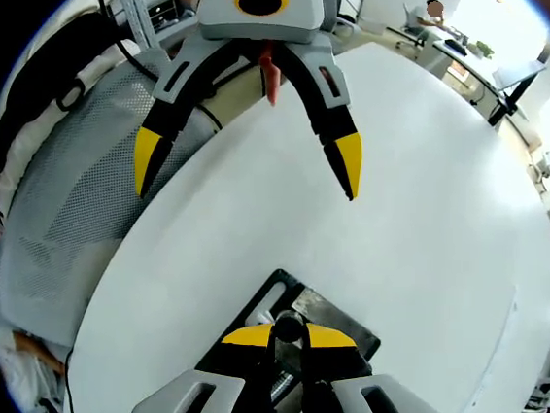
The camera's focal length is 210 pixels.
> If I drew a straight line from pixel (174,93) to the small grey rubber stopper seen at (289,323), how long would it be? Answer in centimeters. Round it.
Approximately 17 centimeters
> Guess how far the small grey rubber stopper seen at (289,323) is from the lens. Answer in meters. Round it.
Approximately 0.12 meters
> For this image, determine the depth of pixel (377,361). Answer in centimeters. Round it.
Approximately 16 centimeters
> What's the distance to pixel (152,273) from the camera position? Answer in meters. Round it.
Approximately 0.20 meters
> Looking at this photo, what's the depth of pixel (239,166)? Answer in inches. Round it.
Approximately 10 inches
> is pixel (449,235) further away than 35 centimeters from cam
No
